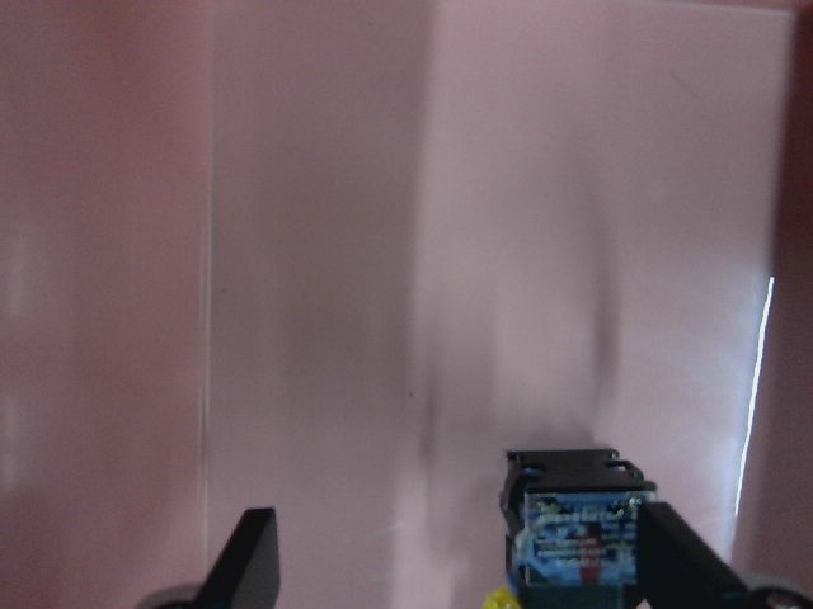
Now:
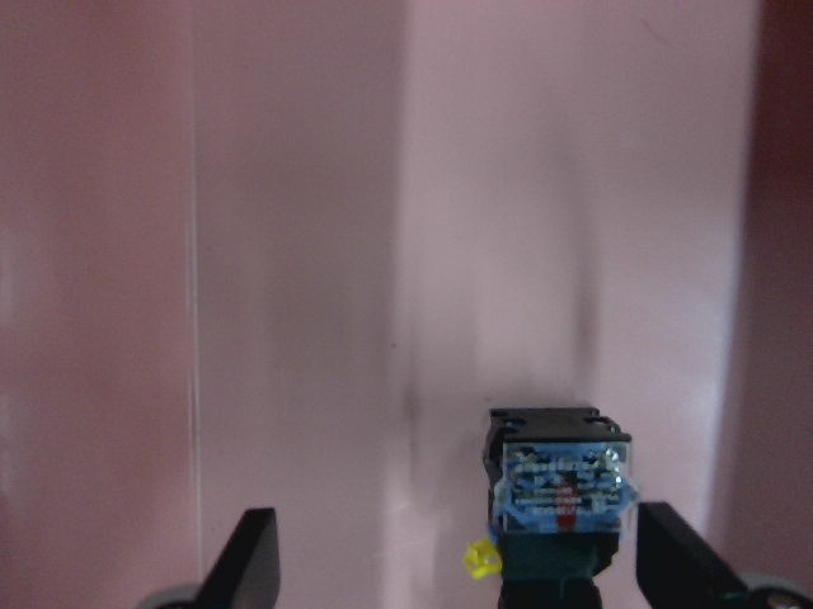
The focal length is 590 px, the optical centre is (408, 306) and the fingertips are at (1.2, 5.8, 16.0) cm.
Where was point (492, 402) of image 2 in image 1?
[509, 442]
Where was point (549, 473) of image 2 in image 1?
[572, 524]
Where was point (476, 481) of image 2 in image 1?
[493, 521]
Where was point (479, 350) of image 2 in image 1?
[496, 387]
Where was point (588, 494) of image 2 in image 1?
[613, 545]
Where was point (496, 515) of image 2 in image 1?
[516, 565]
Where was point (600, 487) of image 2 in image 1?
[625, 538]
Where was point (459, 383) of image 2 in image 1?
[475, 421]
